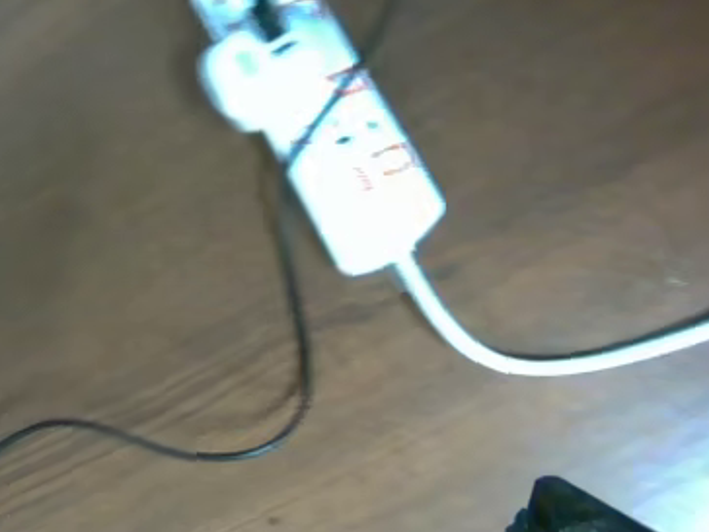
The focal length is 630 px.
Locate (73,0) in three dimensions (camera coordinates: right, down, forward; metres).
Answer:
(-0.200, -0.190, 0.426)

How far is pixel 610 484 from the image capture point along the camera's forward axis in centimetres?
36.2

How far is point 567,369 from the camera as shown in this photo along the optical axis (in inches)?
14.58

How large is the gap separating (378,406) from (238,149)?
0.18 meters

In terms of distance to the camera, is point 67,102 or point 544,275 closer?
point 544,275

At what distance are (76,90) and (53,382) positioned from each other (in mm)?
201

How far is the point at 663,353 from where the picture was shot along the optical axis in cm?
37.0

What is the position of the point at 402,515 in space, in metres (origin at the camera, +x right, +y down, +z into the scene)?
(0.026, 0.141, 0.365)

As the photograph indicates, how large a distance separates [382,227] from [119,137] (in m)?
0.19

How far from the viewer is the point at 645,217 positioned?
38.2 centimetres

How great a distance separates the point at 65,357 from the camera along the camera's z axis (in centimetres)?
38.9

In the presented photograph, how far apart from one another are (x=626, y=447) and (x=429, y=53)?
0.25 metres

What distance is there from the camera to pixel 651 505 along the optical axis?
14.16 inches

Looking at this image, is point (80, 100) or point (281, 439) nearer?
point (281, 439)

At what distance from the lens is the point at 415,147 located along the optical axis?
394 mm

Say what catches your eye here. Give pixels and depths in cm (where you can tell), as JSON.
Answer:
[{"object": "socket", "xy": [361, 191], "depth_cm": 36.4}, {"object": "charger cable", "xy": [298, 334]}, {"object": "black adapter", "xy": [263, 10], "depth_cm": 35.0}, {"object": "thick white cord", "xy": [614, 355]}]

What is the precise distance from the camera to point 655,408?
0.37 metres

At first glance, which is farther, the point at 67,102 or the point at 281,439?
the point at 67,102
